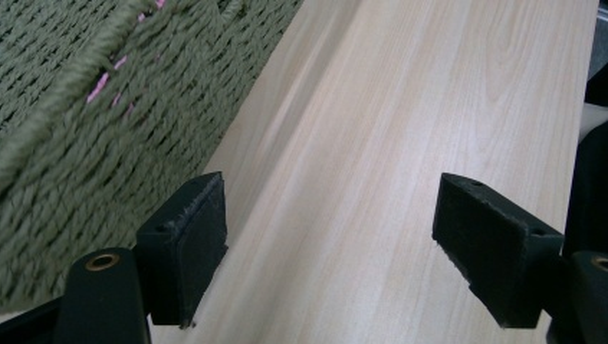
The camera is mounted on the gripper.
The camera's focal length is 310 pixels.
Seen from the camera, the wicker wall at pixel [107, 130] lies at a depth of 4 inches.
Taking depth into account, point [117, 176] and the wicker wall at pixel [107, 130] are 1 inch apart.
Of point [299, 157] and point [117, 176], the more remote from the camera is point [299, 157].
